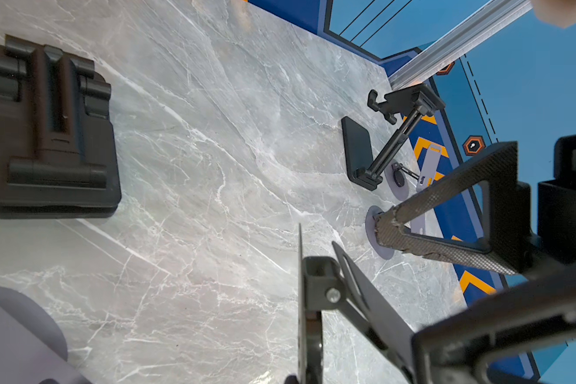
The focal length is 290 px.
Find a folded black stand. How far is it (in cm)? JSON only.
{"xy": [47, 134], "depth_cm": 18.3}
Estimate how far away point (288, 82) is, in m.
0.43
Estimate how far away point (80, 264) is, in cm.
20.4
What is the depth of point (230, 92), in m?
0.34
